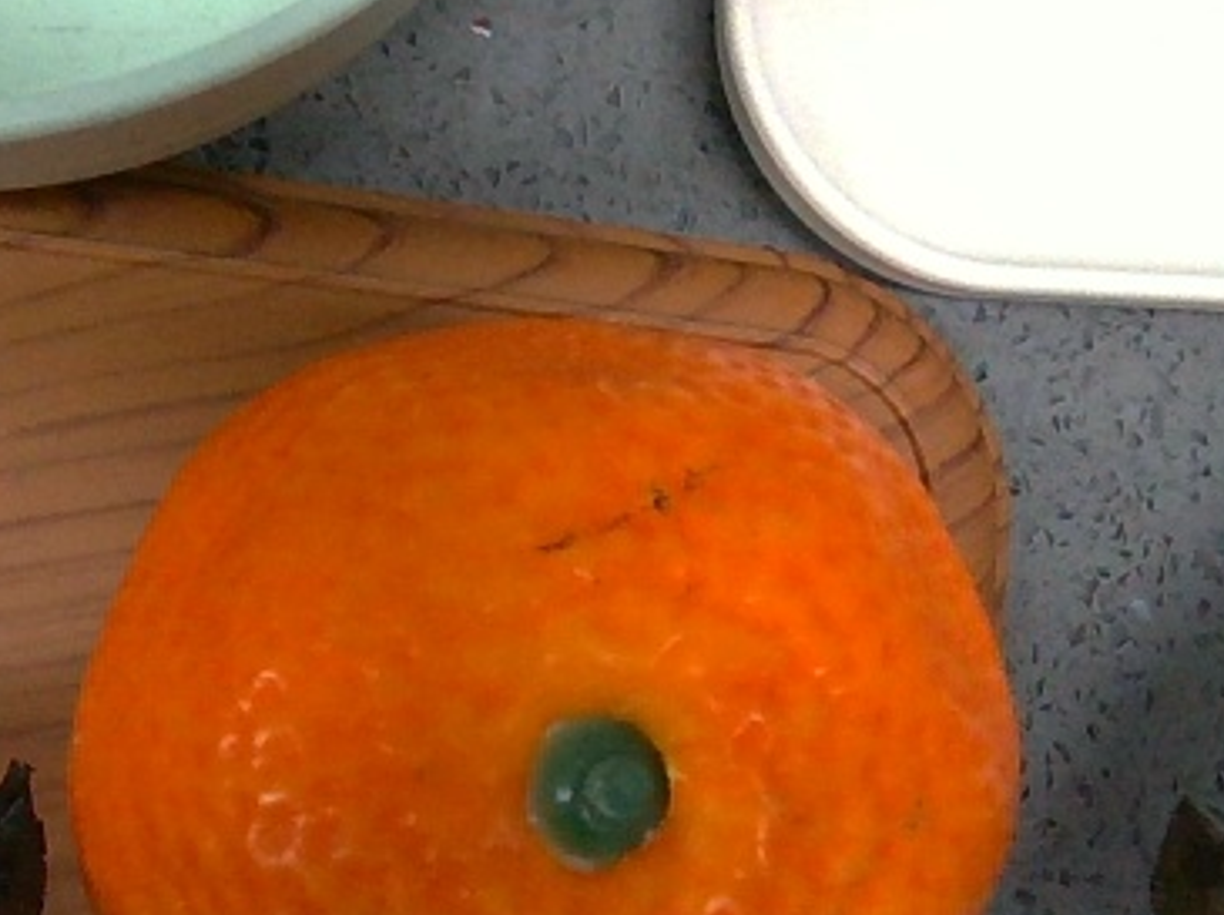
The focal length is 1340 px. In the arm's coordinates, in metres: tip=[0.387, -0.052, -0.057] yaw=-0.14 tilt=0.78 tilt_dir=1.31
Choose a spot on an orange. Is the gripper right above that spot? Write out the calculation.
Orange: at (534, 782)
Spot straight below the gripper: (599, 840)
Gap right in the picture ≈ -0.009 m
Gap up in the picture ≈ 0.002 m
Picture right, in the arm's axes = (cos(yaw), sin(yaw)) = (cos(-0.14), sin(-0.14)) = (0.990, -0.140)
Picture up, in the arm's axes = (-sin(yaw), cos(yaw)) = (0.140, 0.990)
Move = gap right × picture right + gap up × picture up = -0.009 × (0.990, -0.140) + 0.002 × (0.140, 0.990) = (-0.009, 0.003) m
New position = tip + move = (0.387, -0.052) + (-0.009, 0.003) = (0.378, -0.049) m
Length of the move = √((-0.009)² + 0.003²) = 0.009 m
Lined up (within 0.02 m)? 0.009 < 0.02, so yes
